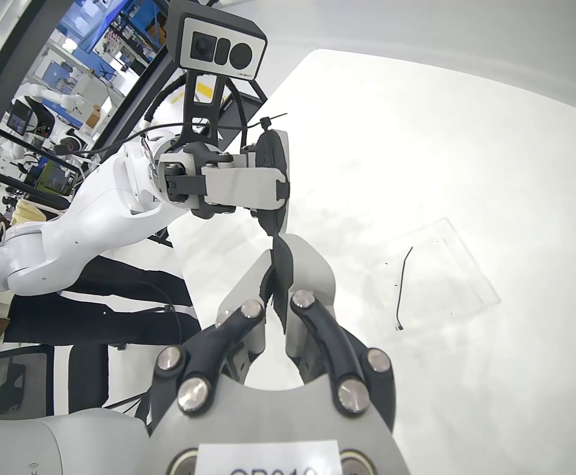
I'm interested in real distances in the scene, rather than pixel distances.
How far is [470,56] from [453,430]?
5.036 feet

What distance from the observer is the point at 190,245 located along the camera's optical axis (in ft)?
1.630

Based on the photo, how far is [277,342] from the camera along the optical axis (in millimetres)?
307

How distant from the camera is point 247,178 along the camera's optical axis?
113mm

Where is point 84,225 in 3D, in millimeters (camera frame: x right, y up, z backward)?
(-263, 18, -276)

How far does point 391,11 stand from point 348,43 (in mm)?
344

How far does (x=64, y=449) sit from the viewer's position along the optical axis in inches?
10.76

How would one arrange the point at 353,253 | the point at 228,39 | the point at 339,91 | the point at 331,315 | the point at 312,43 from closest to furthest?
1. the point at 331,315
2. the point at 228,39
3. the point at 353,253
4. the point at 339,91
5. the point at 312,43

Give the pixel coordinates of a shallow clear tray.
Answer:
[451,253]

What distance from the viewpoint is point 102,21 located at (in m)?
2.187

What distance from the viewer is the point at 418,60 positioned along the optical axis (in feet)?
3.618

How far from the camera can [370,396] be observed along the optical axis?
0.195 feet

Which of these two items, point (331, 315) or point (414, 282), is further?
point (414, 282)

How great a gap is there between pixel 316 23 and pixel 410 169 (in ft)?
7.673

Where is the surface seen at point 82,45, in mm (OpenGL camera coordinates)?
(-2397, 2326, -2244)

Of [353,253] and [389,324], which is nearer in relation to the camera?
[389,324]

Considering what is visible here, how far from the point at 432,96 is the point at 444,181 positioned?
15.0 centimetres

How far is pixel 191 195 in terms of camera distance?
0.474ft

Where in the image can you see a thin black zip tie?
[265, 122]
